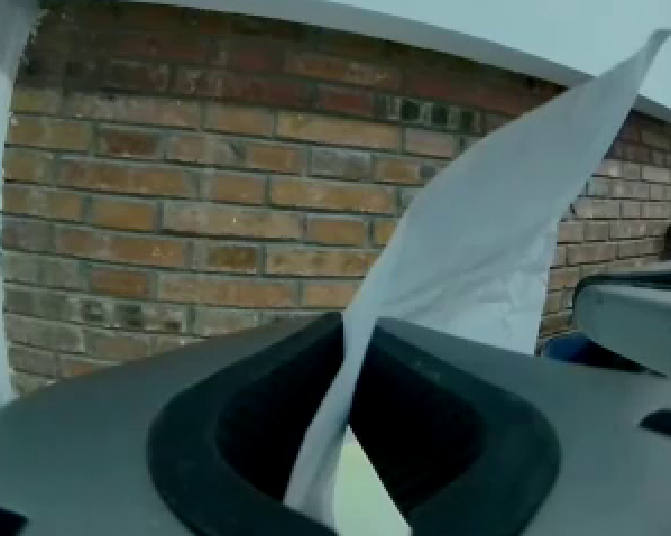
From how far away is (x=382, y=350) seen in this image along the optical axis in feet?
0.307

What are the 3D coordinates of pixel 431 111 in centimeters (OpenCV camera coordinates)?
(19.2, -29.6, 59.2)

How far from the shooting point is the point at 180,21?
43.8 centimetres

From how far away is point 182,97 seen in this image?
480mm

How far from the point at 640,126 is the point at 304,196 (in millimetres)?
1061

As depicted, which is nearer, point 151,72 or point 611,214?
point 151,72

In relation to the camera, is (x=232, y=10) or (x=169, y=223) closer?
(x=232, y=10)

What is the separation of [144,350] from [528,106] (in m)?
0.930

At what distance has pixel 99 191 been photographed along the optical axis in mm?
489

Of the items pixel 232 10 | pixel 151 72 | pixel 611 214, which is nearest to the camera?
pixel 232 10

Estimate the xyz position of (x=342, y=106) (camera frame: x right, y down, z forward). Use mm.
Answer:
(13, -282, 548)

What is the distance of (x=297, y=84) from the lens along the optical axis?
519 millimetres

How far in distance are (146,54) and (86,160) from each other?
0.208m

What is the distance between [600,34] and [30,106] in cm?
113.4

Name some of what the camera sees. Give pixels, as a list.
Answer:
- sheet [506,211]

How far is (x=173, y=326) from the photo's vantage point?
576mm

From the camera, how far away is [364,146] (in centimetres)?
57.8

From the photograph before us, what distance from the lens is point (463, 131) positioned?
2.035 feet
